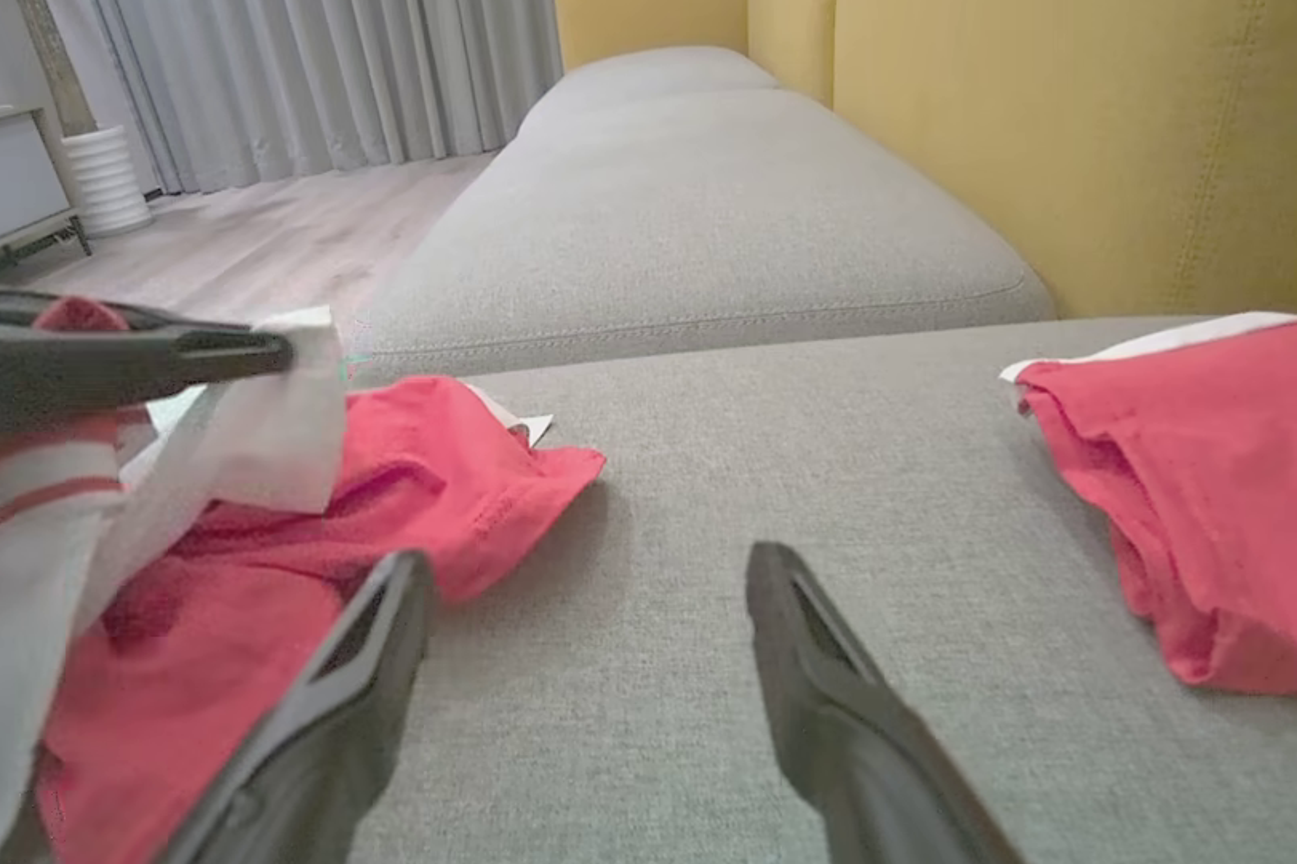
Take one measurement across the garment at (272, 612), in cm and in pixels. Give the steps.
Actual span ≈ 15.9 cm
Opposite edges: (40, 807), (499, 423)
Span in pixels = √((499 - 40)² + (807 - 423)²) = 598 px
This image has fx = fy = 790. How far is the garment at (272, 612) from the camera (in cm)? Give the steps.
Depth = focal length × actual span / span in pixels = 790 × 15.9 / 598 = 21.0 cm
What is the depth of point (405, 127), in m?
3.502
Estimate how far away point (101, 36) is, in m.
3.400
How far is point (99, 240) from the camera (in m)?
2.973
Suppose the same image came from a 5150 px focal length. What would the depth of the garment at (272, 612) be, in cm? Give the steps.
Depth = focal length × actual span / span in pixels = 5150 × 15.9 / 598 = 136.9 cm
